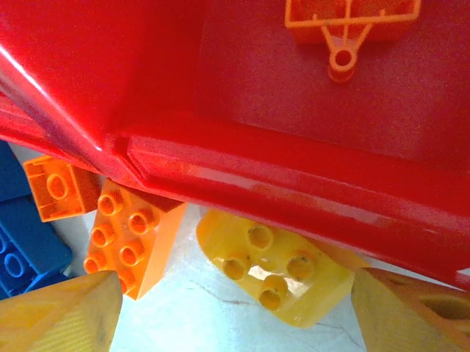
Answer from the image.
Verify: TCP axis passes within 3 cm of the rounded yellow plastic brick at column 275, row 275.

Yes

How far ahead, along the approach direction, is the rounded yellow plastic brick at column 275, row 275 from the gripper fingers? I need it in cm.

0.7

In the gripper frame, how far must I translate up or down so I'm aligned with the three-bin red plastic tray at column 242, row 169? I need it in cm.

4.3 up

